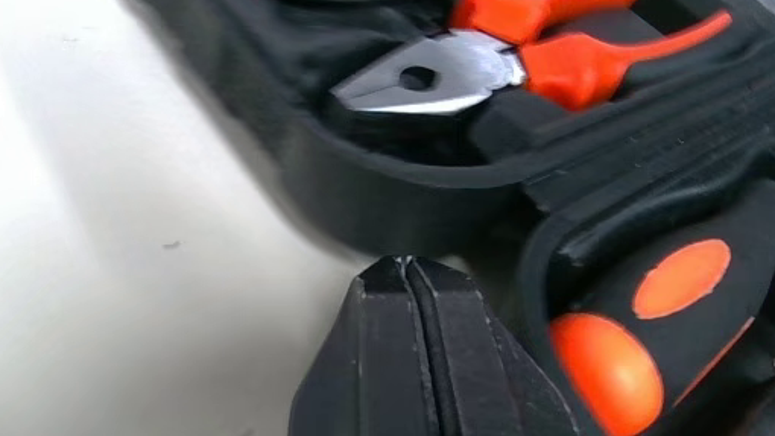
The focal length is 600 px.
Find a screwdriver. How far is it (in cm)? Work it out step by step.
Location: (660, 321)
Edge pixels: (672, 233), (751, 321)
Apparent size = √((751 - 672)² + (321 - 233)²) = 118 px
True size ≈ 2.1 cm
Distance from the camera = focal length × true size / apparent size = 600 × 2.1 / 118 = 10.7 cm
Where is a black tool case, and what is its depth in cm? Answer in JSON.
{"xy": [327, 170], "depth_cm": 10.1}
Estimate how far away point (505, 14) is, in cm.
14.0
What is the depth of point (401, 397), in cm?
6.2
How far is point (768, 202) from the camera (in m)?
0.125
